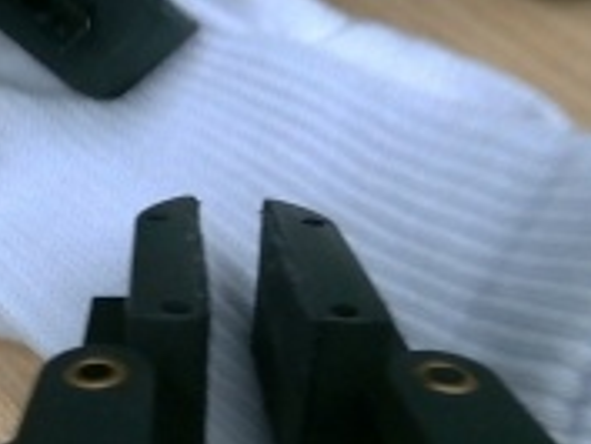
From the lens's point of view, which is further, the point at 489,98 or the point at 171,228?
the point at 489,98

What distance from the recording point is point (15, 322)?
0.103 meters

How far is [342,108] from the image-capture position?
0.427ft

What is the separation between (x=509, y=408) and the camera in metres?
0.067

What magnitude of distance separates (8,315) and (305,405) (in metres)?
0.052

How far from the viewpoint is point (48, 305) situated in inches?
4.12

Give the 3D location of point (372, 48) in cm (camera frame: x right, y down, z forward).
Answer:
(1.4, -3.3, 14.4)

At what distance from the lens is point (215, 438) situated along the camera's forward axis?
0.323 feet

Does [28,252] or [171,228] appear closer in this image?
[171,228]

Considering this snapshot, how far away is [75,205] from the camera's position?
120 mm

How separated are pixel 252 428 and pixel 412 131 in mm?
58

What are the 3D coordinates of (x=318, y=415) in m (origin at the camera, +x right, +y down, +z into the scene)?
(0.002, 0.020, 0.076)

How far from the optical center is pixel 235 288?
113mm

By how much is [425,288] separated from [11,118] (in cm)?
7.8

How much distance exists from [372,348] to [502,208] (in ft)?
0.165

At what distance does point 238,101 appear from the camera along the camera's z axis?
5.24 inches

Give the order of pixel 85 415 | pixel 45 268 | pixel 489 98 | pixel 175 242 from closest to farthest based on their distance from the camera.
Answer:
pixel 85 415
pixel 175 242
pixel 45 268
pixel 489 98
